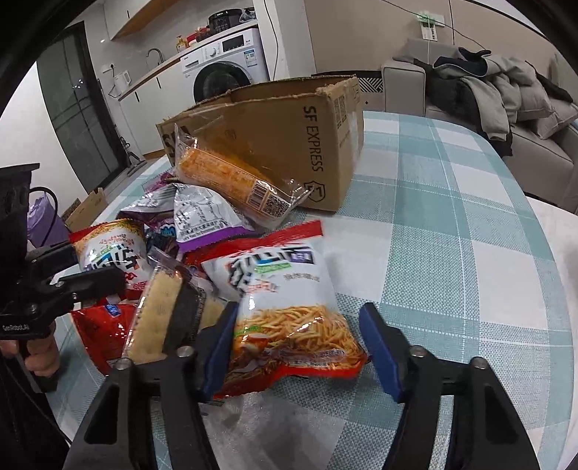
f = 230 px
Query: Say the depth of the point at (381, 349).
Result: 0.07 m
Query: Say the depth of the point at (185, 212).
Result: 0.14 m
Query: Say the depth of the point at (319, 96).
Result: 0.13 m
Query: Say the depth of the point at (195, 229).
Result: 0.13 m
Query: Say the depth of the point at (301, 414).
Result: 0.09 m
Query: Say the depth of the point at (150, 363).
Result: 0.06 m
